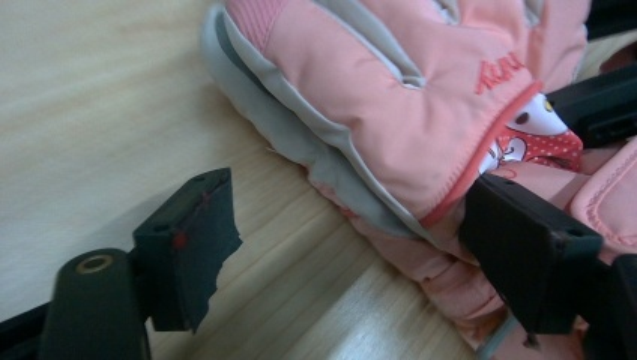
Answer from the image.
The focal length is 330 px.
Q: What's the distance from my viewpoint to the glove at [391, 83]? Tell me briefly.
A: 0.085 metres or so.
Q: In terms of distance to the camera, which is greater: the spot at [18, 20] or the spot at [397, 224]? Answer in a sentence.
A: The farther one is the spot at [18, 20].
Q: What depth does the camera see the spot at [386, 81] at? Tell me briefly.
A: Around 0.084 metres.
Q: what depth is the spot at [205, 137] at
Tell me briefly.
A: Roughly 0.125 metres.
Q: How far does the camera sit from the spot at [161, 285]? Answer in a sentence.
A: The camera is 0.070 metres from the spot at [161, 285].
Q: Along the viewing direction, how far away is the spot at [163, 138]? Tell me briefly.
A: Roughly 0.121 metres from the viewpoint.
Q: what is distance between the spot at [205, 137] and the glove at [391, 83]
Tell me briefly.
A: Roughly 0.075 metres in a straight line.
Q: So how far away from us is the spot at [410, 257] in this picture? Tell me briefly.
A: 0.103 metres or so.
